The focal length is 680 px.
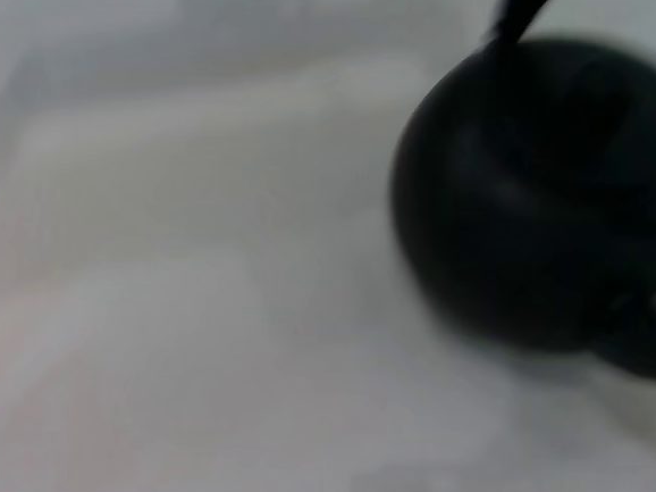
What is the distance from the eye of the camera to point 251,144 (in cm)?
36.2

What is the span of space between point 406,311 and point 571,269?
0.09 meters

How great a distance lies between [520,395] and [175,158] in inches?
8.02

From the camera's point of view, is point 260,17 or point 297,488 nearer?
point 297,488

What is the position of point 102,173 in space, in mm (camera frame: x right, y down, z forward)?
(-115, -37, 350)

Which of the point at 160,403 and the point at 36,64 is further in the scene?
the point at 36,64

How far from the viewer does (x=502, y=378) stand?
291 mm

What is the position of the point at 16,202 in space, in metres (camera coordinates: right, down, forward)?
(-0.153, -0.021, 0.339)

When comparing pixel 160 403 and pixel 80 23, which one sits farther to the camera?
pixel 80 23

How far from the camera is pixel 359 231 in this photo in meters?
0.33

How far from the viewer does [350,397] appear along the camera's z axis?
0.28 metres

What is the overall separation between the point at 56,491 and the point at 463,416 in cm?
16.1

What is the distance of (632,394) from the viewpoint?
28.8cm

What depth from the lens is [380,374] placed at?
0.29 metres

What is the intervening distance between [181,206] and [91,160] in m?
0.06

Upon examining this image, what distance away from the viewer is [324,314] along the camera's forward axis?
306 mm

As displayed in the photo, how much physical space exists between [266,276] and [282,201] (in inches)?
1.71

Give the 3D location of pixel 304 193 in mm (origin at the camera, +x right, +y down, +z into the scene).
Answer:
(-12, -26, 343)

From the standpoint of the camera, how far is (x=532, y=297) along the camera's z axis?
9.28 inches

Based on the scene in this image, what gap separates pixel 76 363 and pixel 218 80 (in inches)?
7.05

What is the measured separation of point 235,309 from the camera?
1.007ft
